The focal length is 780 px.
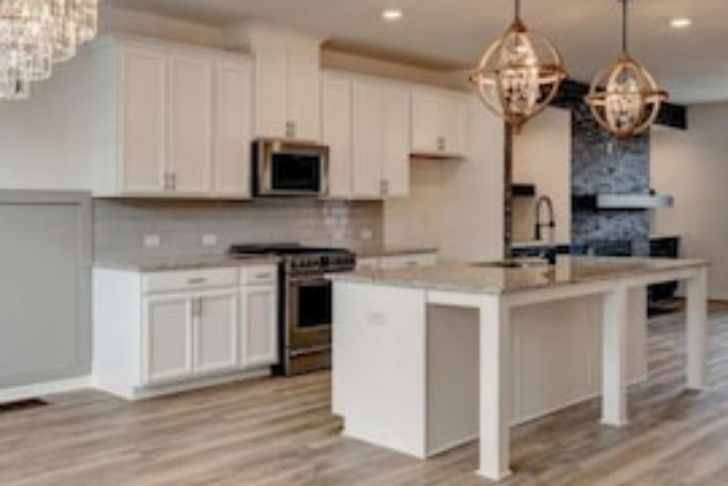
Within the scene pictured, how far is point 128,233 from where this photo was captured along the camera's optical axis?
17.7ft

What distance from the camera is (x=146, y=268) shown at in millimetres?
4850

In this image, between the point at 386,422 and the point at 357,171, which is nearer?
the point at 386,422

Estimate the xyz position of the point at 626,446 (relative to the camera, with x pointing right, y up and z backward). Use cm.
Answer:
(132, -105, -441)

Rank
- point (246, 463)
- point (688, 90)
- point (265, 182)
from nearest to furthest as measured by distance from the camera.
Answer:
1. point (246, 463)
2. point (265, 182)
3. point (688, 90)

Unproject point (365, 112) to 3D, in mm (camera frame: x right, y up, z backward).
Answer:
(-30, 1127, -6744)

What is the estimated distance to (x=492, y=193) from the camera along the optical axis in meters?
7.88

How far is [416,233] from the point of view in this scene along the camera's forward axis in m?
7.85

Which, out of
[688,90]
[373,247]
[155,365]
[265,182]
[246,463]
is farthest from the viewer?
[688,90]

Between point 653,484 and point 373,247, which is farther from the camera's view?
point 373,247

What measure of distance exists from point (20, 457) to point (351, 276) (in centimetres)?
192

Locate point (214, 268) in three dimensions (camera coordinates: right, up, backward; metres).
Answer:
(-1.04, -0.17, -5.23)

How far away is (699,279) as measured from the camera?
5710 millimetres

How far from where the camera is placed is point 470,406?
14.2 feet

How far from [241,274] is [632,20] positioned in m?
3.46

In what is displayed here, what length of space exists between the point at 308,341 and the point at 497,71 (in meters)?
2.57

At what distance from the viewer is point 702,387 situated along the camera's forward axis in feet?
19.0

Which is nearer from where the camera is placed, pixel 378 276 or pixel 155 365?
pixel 378 276

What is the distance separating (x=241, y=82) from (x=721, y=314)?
679 cm

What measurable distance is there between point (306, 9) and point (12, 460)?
11.5ft

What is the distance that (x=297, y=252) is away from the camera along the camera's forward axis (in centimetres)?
592

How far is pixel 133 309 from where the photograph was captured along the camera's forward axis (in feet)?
16.0

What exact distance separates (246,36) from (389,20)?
3.52 ft
